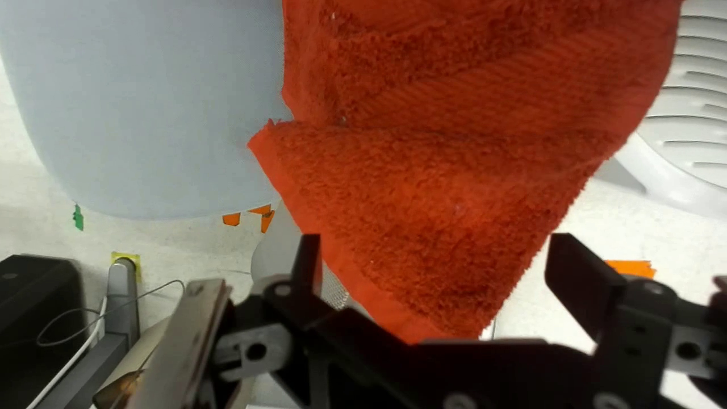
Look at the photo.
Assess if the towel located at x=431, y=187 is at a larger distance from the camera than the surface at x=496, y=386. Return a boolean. True
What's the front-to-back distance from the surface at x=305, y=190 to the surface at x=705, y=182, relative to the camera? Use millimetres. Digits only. 281
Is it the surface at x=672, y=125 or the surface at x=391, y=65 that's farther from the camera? surface at x=672, y=125
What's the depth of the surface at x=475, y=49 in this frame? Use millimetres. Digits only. 165
